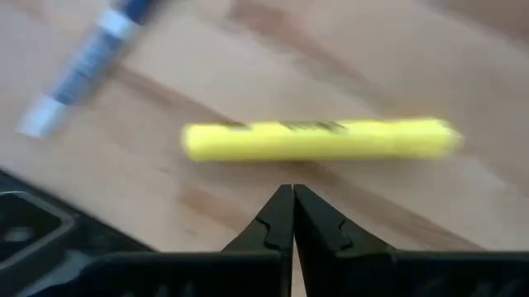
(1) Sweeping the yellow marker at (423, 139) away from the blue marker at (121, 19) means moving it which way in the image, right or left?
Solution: Right
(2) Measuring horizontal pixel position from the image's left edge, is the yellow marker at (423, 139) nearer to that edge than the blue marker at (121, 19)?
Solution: No
